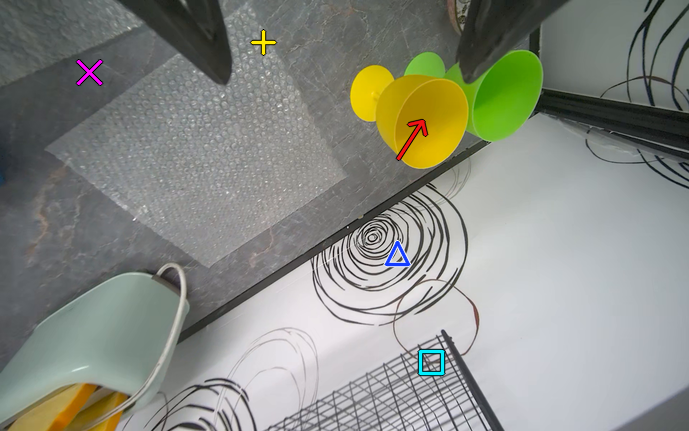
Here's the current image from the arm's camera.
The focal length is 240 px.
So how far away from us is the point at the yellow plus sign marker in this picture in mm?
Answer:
303 mm
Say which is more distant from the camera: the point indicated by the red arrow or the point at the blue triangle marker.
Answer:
The point at the blue triangle marker
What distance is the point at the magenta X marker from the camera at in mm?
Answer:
275 mm
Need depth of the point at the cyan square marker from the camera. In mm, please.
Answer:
321 mm
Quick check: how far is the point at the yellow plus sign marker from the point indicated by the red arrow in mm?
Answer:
219 mm
